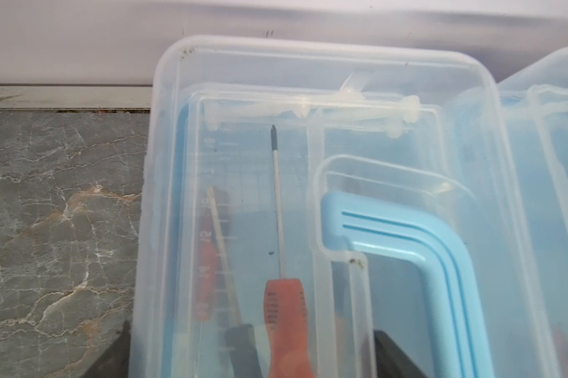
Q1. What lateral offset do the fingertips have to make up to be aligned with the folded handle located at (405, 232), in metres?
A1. 0.059 to the right

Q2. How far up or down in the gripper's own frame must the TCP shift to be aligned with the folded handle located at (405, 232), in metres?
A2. 0.029 up

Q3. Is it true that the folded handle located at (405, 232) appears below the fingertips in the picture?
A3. no

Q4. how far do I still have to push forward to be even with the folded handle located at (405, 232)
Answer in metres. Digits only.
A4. 0.022

